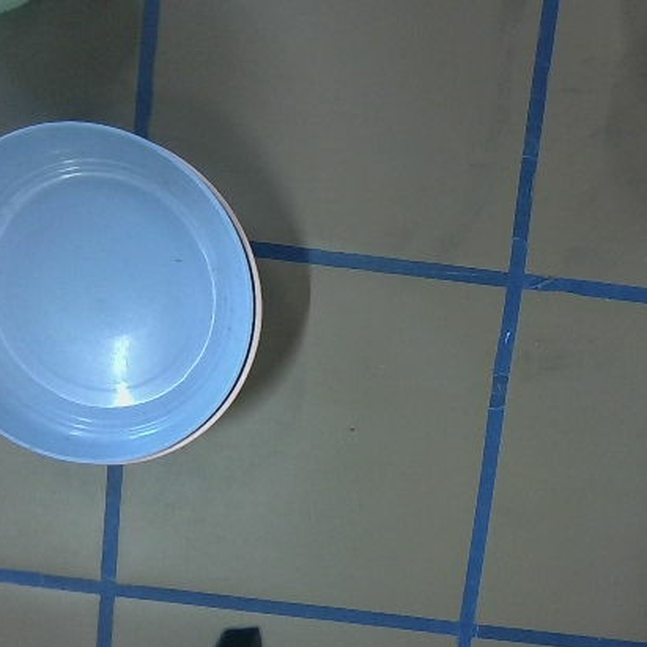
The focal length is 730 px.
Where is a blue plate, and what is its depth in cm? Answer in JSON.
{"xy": [92, 307], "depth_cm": 46.6}
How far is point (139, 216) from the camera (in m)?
0.454
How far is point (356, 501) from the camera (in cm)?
48.9
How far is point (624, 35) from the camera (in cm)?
45.2
